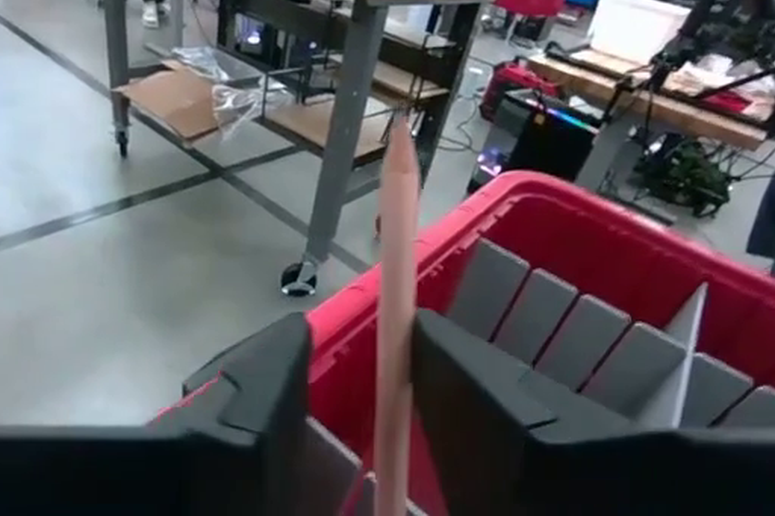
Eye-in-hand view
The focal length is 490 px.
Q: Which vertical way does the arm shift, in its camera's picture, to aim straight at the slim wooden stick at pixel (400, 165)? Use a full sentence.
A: Going by the hand-eye camera, the hand must shift toward the slim wooden stick at pixel (400, 165) up.
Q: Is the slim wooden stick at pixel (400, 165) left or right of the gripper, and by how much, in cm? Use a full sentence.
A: To be in line with the slim wooden stick at pixel (400, 165), the fingertips should slide 0.5 cm to the right.
